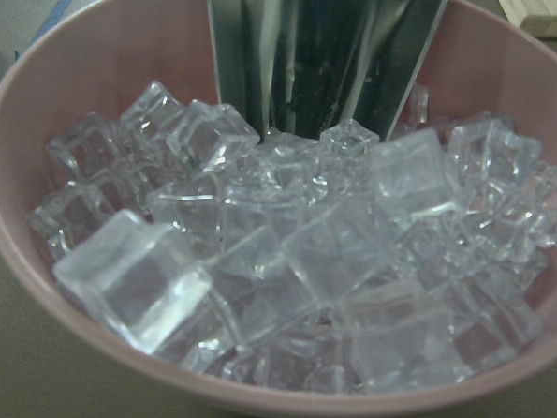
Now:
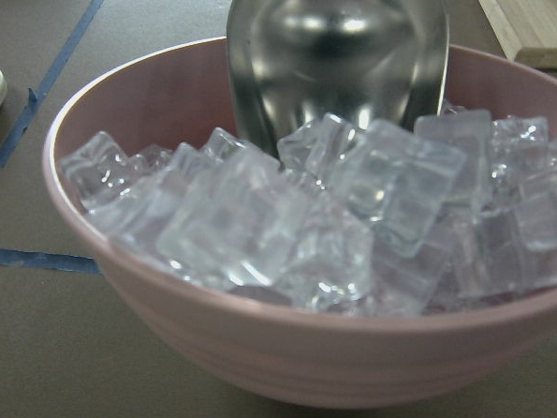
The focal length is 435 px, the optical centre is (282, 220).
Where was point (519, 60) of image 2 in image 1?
[524, 28]
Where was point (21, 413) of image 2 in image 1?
[2, 379]
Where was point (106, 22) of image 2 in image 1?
out of view
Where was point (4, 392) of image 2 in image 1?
out of view
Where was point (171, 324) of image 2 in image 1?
moved
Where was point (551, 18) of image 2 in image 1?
out of view
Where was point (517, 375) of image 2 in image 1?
hidden
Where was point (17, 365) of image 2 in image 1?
out of view
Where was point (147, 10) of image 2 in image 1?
out of view
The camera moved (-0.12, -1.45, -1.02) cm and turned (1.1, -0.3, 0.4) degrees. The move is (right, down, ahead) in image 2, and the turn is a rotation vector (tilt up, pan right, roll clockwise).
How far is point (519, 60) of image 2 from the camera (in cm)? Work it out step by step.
Match in image 1: (524, 28)
Lens distortion: small
With the camera's turn undone = (524, 28) rotated by (-1.1, 0.3, -0.4) degrees = (524, 36)
Shift in y = 36 − 60 = -24 px
Pixels from centre = 36 − 220 = -184 px
Depth = (focal length × move down − pixels from centre × move ahead) ÷ shift = (435 × (-1.45) − (-184) × (-1.02)) ÷ (-24) = (-630.75 − 187.68) ÷ (-24) = -818.43 ÷ (-24) = 34.1 cm
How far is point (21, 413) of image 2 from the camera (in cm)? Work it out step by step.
Match in image 1: (2, 379)
Lens distortion: small
With the camera's turn undone = (2, 379) rotated by (-1.1, 0.3, -0.4) degrees = (4, 390)
Shift in y = 390 − 413 = -23 px
Pixels from centre = 390 − 220 = 170 px
Depth = (focal length × move down − pixels from centre × move ahead) ÷ shift = (435 × (-1.45) − 170 × (-1.02)) ÷ (-23) = (-630.75 − (-173.4)) ÷ (-23) = -457.35 ÷ (-23) = 19.9 cm
